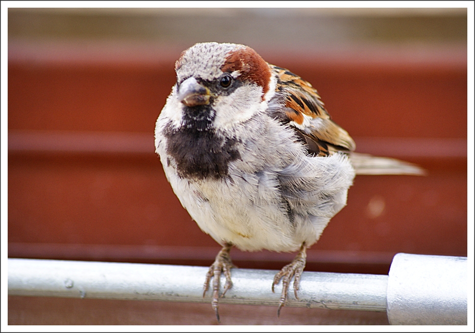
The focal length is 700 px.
Question: Find the depth of the house sparrow located at column 255, row 157. Answer in a sentence.
Answer: The camera is separated from the house sparrow located at column 255, row 157 by 0.281 metres.

Question: Tell me the distance from the camera to the spot at column 298, row 164. Answer in a sentence.
Answer: The distance from the camera to the spot at column 298, row 164 is 0.289 metres.

Question: Give me the direct distance from the house sparrow located at column 255, row 157 to the spot at column 298, row 164. Answer in a sentence.
Answer: Between the house sparrow located at column 255, row 157 and the spot at column 298, row 164, the distance is 0.020 metres.

Question: i need the depth for the spot at column 215, row 158
Answer in a sentence.
Answer: In this image, the depth of the spot at column 215, row 158 is roughly 0.280 metres.

